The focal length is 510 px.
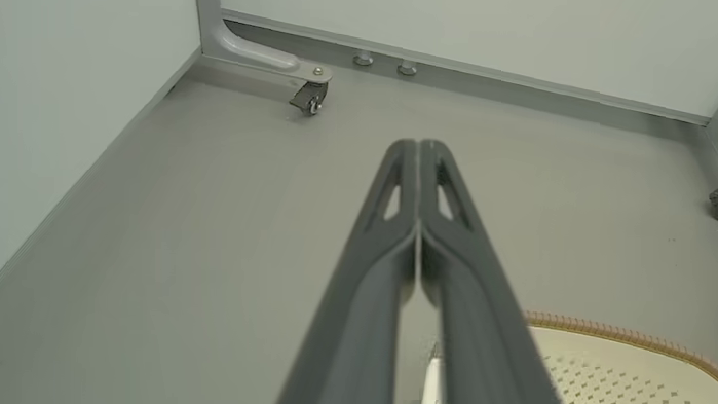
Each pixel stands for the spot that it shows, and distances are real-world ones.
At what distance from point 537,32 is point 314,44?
15.85 inches

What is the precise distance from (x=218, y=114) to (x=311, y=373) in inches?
31.45

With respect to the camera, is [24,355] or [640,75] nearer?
[24,355]

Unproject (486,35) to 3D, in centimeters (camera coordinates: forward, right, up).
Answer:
(82.1, 22.0, 28.5)

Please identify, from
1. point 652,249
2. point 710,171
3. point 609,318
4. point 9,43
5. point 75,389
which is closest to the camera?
point 9,43

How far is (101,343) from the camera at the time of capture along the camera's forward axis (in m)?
0.570

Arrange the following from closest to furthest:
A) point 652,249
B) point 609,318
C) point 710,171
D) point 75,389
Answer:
point 75,389 < point 609,318 < point 652,249 < point 710,171

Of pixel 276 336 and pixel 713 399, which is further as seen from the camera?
pixel 276 336

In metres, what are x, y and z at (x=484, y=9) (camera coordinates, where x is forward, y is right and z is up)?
(0.787, 0.209, 0.318)

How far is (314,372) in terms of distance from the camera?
67mm

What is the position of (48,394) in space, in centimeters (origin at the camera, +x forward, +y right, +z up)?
(53.5, -29.9, -18.4)

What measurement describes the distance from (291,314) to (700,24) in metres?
0.765

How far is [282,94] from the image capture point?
33.10 inches

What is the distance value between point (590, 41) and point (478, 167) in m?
0.290

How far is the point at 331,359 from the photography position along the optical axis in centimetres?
6.9

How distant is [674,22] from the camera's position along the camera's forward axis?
743 mm

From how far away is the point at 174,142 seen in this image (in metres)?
0.768

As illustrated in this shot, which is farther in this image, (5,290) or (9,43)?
(5,290)

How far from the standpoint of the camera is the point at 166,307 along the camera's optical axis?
0.602m

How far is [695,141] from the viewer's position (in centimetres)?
90.8

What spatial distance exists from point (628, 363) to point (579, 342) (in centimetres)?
5.4

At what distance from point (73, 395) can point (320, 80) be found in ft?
1.664

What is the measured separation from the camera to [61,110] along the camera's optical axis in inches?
20.48
